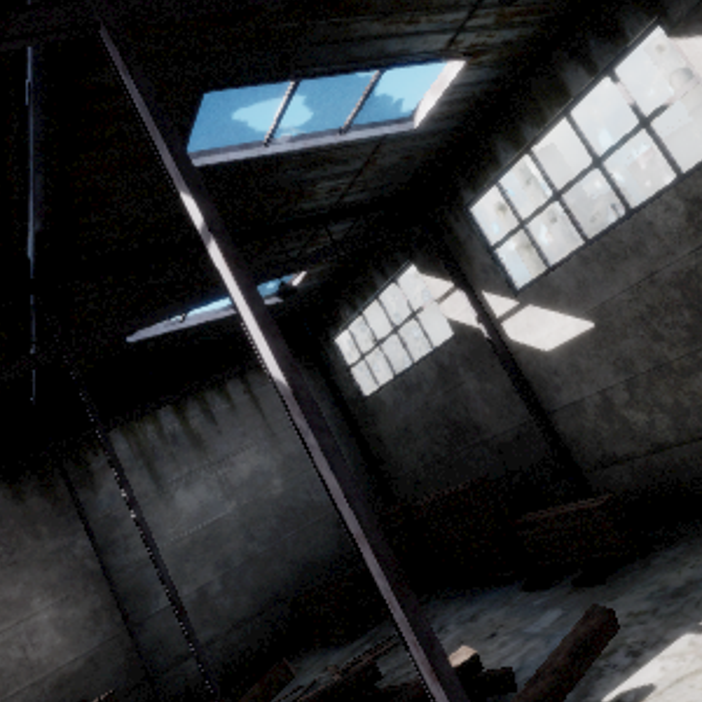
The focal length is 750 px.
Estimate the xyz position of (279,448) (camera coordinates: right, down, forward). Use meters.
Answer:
(-2.09, 2.66, 21.83)

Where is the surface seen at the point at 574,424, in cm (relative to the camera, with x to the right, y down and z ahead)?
(433, 134, 1496)

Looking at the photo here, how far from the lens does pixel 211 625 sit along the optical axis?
19.7m

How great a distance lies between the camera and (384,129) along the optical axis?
12637 mm

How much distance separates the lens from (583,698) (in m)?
9.00

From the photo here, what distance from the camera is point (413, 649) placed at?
16.0 feet

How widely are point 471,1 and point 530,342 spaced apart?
7.19 m

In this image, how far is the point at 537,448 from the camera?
1619 cm

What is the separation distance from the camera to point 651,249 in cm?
1188

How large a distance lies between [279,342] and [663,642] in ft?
22.7

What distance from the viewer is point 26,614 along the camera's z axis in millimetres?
18253

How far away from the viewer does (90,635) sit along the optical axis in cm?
1863

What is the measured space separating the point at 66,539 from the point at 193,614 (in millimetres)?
3715

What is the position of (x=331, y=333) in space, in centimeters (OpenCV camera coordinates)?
(-61, -64, 2195)

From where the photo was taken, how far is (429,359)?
18.2 m
